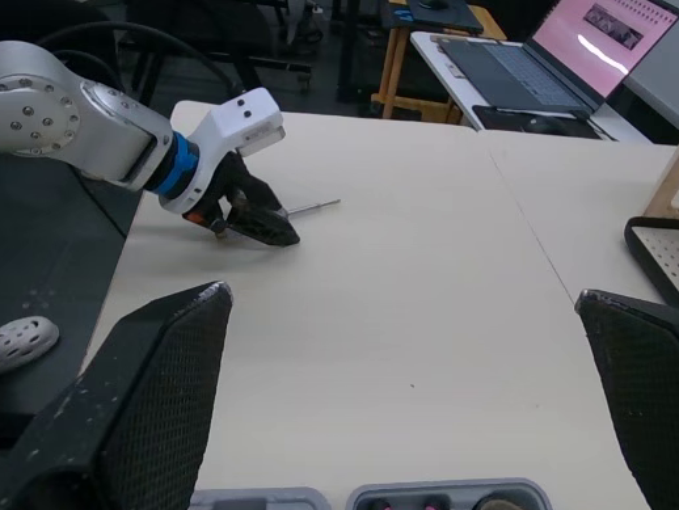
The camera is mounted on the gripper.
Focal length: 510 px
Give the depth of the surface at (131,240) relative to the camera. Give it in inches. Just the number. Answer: 17.5
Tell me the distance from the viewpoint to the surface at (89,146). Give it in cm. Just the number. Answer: 36.5
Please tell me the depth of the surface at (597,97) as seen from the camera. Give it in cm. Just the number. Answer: 111.2
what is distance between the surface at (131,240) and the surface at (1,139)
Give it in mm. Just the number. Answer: 132
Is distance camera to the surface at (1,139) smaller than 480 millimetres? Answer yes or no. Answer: Yes
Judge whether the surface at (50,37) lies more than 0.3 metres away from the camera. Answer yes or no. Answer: Yes
